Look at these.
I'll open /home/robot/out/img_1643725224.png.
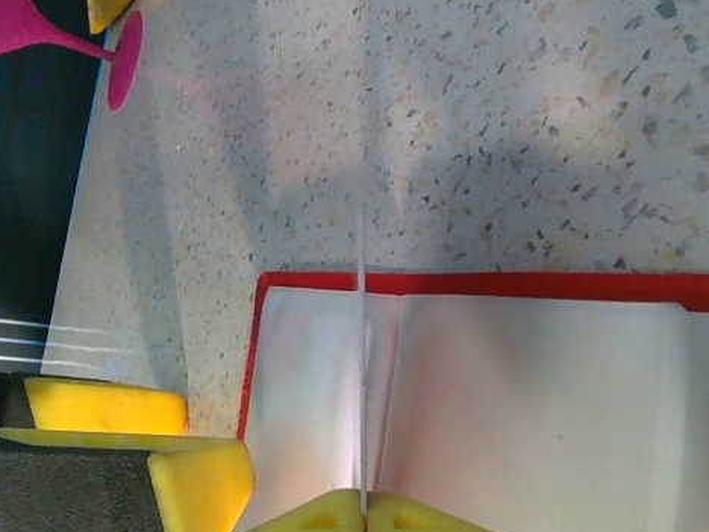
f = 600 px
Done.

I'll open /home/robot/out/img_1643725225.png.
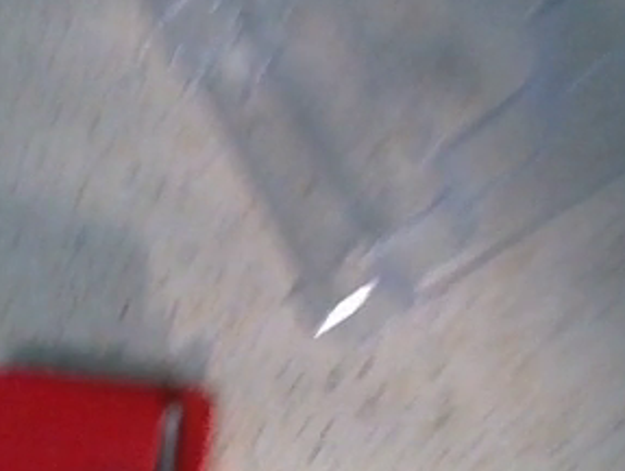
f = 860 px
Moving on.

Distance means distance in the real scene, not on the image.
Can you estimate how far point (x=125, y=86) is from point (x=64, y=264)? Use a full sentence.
The direct distance between point (x=64, y=264) and point (x=125, y=86) works out to 6.0cm.

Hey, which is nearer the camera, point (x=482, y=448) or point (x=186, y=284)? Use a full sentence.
Measured from the camera, the closer of point (x=482, y=448) and point (x=186, y=284) is point (x=482, y=448).

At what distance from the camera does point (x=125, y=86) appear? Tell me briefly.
The picture puts point (x=125, y=86) at a depth of 27.3cm.

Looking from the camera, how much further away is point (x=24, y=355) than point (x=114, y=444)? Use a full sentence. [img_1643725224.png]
Point (x=24, y=355) is more remote from the camera than point (x=114, y=444) by 44.4cm.

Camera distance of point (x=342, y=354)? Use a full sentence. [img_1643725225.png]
As far as I can tell, point (x=342, y=354) is 22.5cm from the camera.

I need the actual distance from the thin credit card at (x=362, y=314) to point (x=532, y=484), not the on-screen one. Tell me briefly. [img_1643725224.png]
Straight-line distance, the thin credit card at (x=362, y=314) to point (x=532, y=484): 5.8cm.

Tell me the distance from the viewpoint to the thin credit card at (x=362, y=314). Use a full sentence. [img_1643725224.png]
Looking through the camera, the thin credit card at (x=362, y=314) is about 14.5cm away.

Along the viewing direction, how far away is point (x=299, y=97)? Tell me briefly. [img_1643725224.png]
Looking through the camera, point (x=299, y=97) is about 21.5cm away.

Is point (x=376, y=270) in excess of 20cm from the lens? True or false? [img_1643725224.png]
false

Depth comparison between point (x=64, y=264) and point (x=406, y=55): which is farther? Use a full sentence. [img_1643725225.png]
Of the two, point (x=64, y=264) and point (x=406, y=55), the farther is point (x=64, y=264).

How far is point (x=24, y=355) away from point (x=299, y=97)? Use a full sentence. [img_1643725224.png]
In the real scene, point (x=24, y=355) and point (x=299, y=97) are separated by 49.5cm, point to point.

